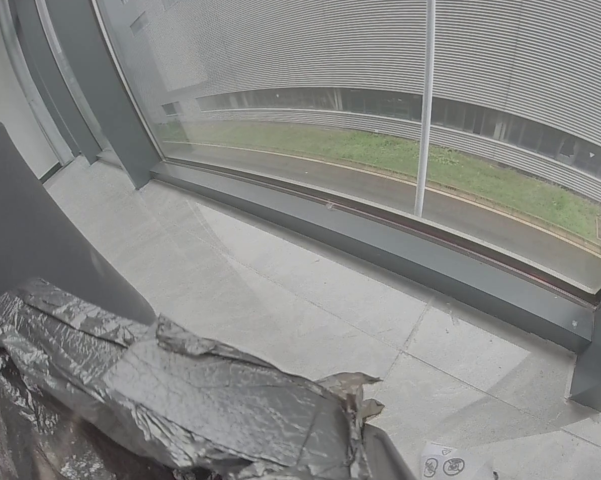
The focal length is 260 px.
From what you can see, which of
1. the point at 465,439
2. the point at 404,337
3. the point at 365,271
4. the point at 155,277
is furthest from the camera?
the point at 155,277

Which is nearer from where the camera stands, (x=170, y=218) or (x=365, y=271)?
(x=365, y=271)

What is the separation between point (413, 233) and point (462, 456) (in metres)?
0.34

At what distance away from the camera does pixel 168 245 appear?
0.67 m

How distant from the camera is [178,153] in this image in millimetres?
948

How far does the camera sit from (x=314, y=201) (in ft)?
1.82

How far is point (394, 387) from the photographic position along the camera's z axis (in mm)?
291

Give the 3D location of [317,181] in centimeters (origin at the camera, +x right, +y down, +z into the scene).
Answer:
(3.4, -12.7, 57.1)

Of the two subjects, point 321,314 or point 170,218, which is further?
point 170,218

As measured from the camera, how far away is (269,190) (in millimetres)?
629

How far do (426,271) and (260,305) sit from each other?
286 mm

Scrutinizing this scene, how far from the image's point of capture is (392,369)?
1.015 ft

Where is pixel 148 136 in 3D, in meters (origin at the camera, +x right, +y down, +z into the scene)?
(-0.612, -0.426, 0.988)

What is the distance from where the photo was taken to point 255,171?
2.298 feet

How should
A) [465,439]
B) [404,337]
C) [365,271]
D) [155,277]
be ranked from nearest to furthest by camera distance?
[465,439] < [404,337] < [365,271] < [155,277]

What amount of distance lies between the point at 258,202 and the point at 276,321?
0.955 feet

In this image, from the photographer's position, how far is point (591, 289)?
9.31 inches

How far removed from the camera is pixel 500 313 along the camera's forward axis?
0.987ft

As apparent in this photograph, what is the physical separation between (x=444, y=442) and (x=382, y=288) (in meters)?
0.25

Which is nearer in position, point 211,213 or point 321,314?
point 321,314

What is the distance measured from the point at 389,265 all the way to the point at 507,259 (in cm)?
19.6

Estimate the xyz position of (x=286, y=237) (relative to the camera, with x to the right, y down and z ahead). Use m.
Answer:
(-0.029, -0.006, 0.560)

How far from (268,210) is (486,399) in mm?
534
